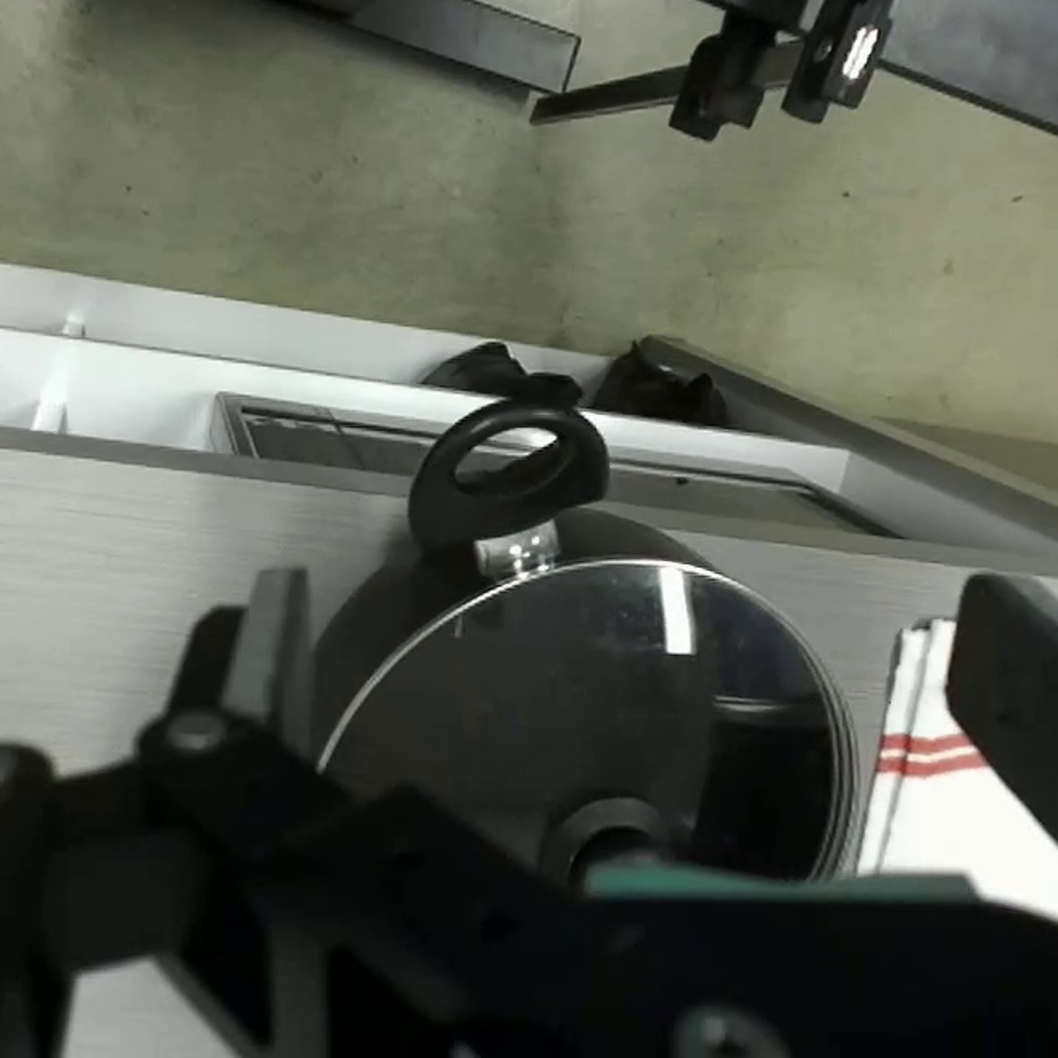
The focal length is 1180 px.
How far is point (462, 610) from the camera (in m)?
0.50
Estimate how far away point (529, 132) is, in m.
1.59
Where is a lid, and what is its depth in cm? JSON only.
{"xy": [615, 677], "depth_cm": 53.8}
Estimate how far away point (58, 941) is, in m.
0.11
